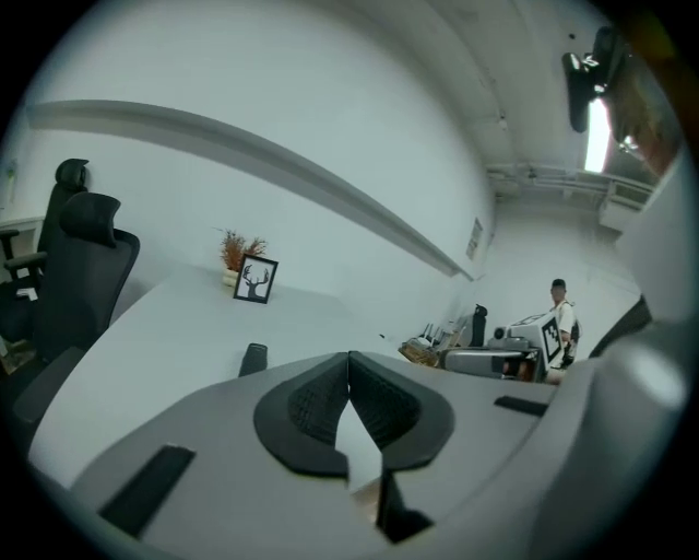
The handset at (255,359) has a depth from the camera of 29.6 centimetres.
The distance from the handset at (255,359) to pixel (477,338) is 267.3 centimetres.
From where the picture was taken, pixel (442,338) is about 194.0 centimetres away.
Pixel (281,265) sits 91.6 centimetres from the camera.
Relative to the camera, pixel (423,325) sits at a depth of 202.8 centimetres.
